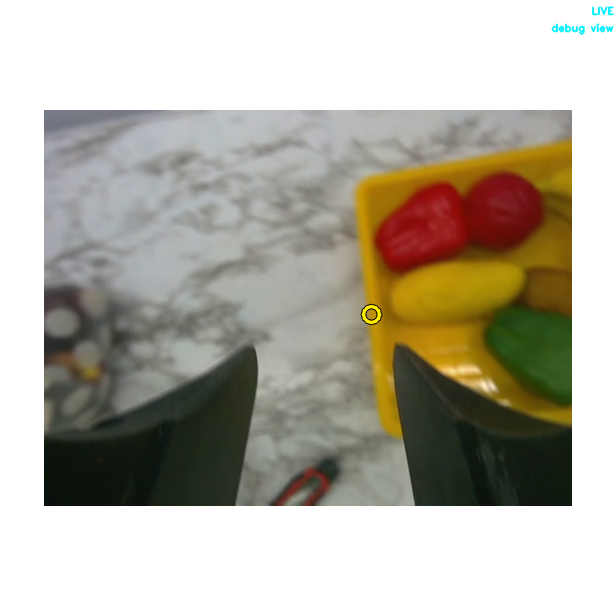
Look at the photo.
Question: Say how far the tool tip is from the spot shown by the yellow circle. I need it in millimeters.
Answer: 175 millimetres

